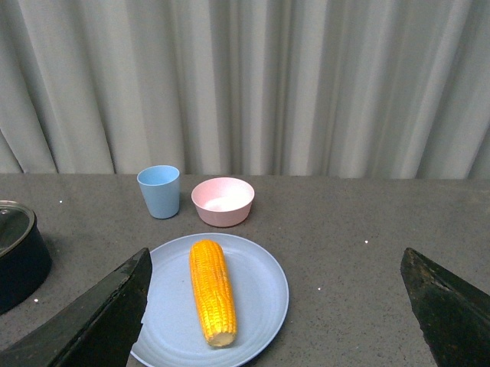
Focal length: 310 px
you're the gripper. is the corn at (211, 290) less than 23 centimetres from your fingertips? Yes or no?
No
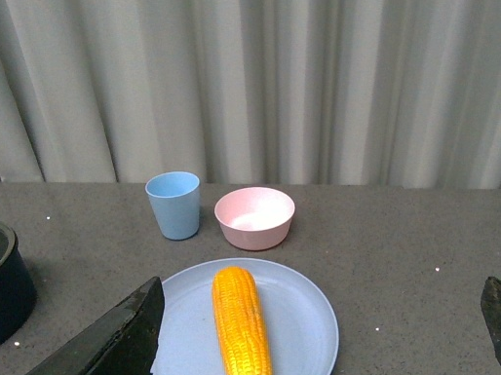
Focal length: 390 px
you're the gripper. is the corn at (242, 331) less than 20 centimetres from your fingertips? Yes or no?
No
